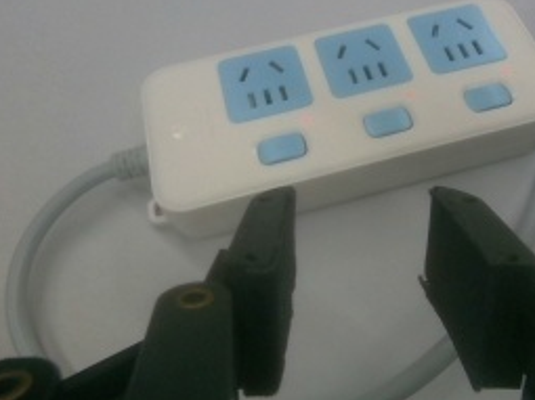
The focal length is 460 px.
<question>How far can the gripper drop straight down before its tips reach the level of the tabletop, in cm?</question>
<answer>approximately 7cm</answer>
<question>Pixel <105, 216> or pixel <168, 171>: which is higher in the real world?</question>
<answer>pixel <168, 171></answer>
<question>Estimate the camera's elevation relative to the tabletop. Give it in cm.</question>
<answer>approximately 18cm</answer>
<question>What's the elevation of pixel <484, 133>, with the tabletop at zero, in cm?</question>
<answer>approximately 3cm</answer>
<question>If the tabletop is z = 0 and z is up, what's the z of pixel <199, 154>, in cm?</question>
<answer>approximately 3cm</answer>
